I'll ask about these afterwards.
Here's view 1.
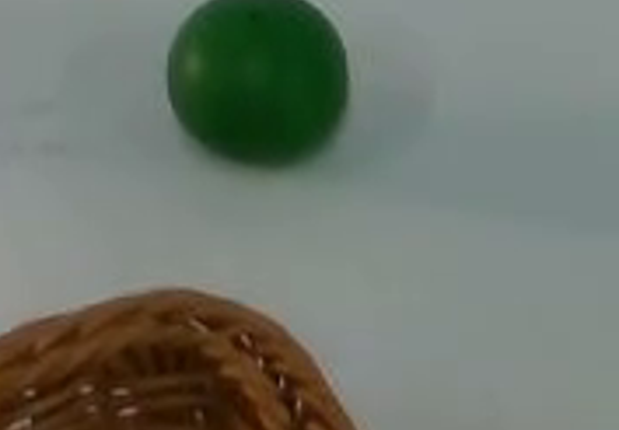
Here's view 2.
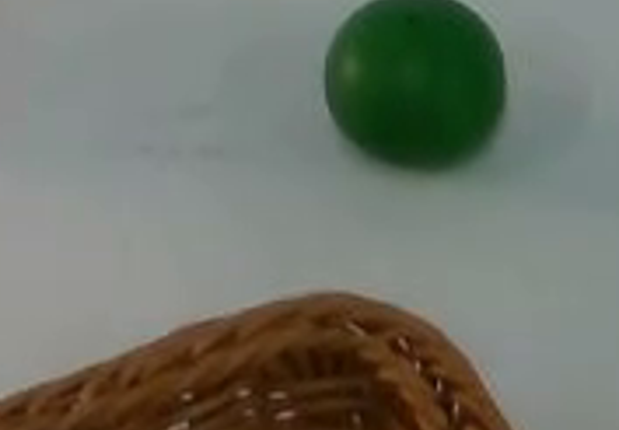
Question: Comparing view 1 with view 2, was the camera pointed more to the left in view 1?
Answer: no

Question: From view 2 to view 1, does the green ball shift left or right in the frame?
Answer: left

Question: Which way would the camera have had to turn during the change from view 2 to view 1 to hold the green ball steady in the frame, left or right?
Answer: left

